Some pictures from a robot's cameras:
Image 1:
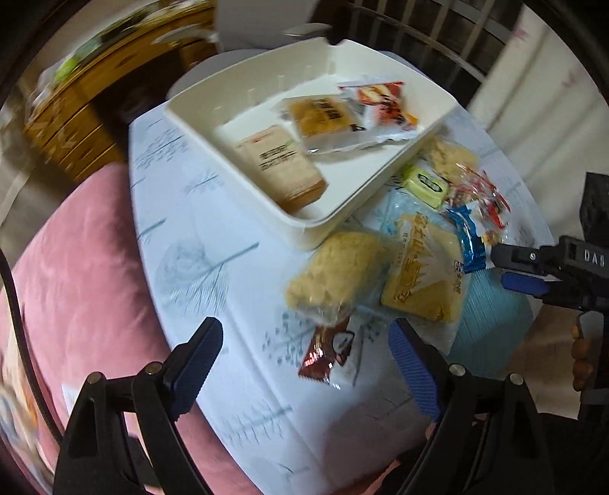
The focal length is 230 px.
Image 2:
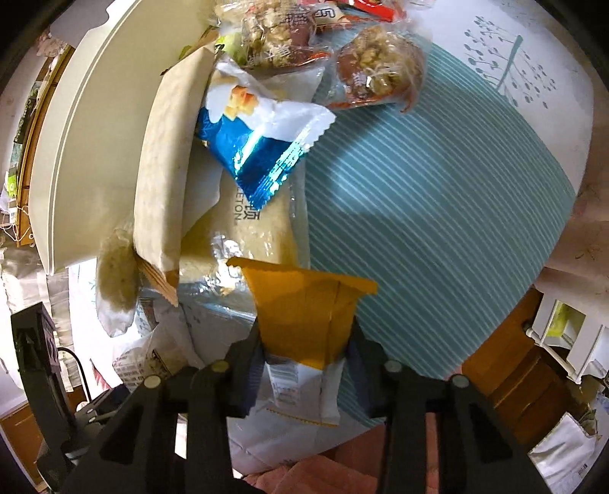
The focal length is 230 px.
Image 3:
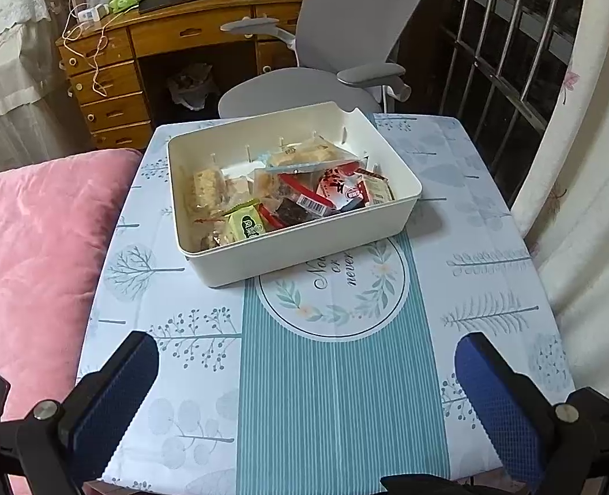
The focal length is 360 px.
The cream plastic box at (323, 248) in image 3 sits 46.3 centimeters from the camera.
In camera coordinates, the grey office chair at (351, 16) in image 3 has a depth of 94.5 centimeters.
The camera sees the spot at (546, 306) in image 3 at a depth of 43.1 centimeters.
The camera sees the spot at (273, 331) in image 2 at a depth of 9.5 centimeters.
